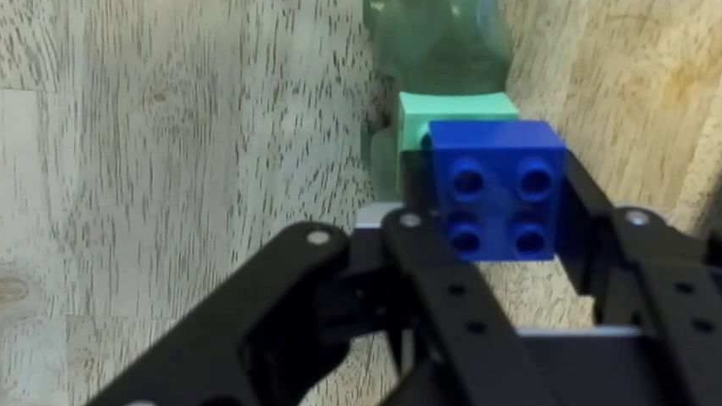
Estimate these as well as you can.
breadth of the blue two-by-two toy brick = 3 cm
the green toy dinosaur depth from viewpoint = 18 cm
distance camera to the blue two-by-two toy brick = 15 cm
